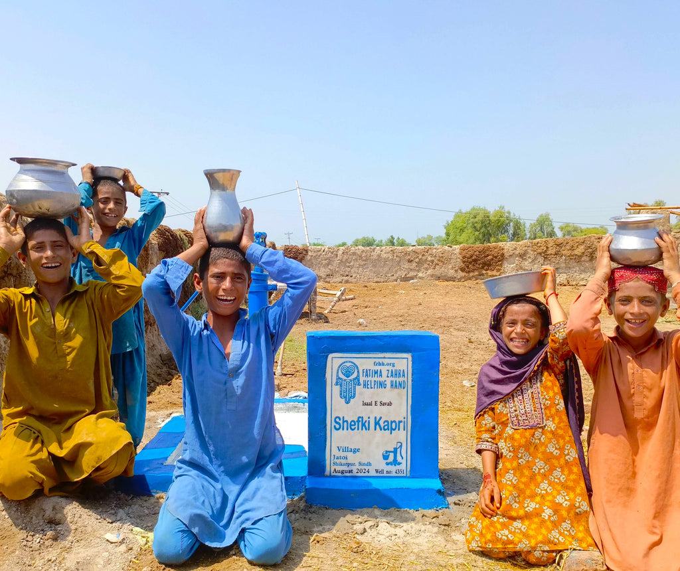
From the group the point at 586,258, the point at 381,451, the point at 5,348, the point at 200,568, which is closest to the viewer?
the point at 200,568

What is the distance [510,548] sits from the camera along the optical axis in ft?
8.37

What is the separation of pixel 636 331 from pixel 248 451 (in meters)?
2.00

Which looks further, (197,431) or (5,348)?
(5,348)

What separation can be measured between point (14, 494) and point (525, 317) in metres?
2.72

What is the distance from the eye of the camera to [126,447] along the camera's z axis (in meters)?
2.91

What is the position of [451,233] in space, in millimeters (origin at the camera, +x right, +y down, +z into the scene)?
(8261, -3872, 40312)

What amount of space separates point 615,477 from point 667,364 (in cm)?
59

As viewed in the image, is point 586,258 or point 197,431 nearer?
point 197,431

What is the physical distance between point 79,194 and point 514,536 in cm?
287

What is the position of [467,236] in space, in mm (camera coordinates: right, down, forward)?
(8574, -3274, 36406)

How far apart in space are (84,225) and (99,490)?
1509mm

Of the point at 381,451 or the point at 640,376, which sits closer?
the point at 640,376

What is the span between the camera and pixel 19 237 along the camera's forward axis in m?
2.87

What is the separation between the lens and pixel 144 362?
3648 mm

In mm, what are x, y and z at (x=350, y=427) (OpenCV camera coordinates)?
(66, 854, 3254)

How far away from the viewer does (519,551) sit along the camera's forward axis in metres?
2.56

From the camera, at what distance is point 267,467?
2.79m

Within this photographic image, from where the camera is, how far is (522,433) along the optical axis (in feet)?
9.09

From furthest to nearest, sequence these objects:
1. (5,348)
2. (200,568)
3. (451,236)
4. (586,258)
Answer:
(451,236)
(586,258)
(5,348)
(200,568)

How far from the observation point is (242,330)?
285 centimetres

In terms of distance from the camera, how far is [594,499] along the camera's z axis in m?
2.65

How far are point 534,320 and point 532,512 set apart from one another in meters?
0.94
